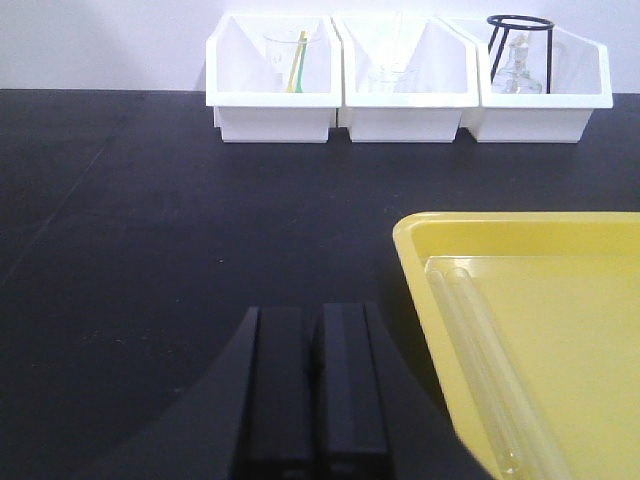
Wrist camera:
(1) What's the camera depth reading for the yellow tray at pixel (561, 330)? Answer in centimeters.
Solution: 34.1
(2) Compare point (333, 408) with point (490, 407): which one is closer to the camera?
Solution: point (333, 408)
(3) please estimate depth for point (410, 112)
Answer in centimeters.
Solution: 58.5
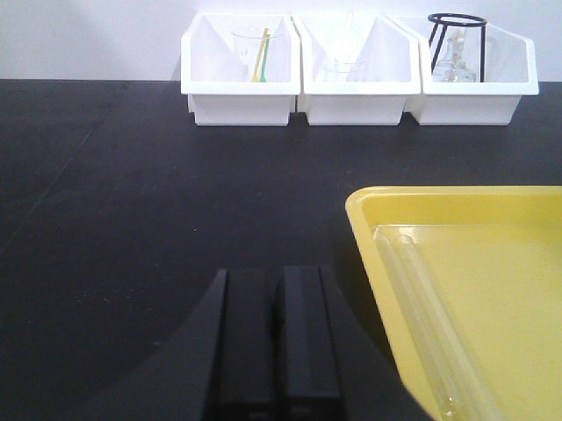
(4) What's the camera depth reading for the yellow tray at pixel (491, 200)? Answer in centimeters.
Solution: 40.1
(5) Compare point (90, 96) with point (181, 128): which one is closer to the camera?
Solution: point (181, 128)
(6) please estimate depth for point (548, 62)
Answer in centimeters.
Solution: 79.8
